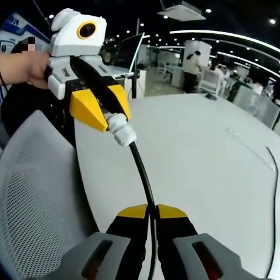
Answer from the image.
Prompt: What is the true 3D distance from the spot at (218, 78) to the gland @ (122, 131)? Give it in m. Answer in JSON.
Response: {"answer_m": 2.894}

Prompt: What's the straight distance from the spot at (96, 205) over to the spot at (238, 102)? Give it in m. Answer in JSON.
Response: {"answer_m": 1.226}

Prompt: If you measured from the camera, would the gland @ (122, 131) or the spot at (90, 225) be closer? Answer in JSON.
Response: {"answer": "gland @ (122, 131)"}

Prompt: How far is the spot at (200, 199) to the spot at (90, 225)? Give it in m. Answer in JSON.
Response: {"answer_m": 0.233}

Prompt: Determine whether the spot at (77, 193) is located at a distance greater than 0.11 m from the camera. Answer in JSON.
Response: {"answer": true}

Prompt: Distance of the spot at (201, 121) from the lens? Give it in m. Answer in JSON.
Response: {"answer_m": 0.493}

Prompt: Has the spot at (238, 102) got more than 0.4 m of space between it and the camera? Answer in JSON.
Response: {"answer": true}

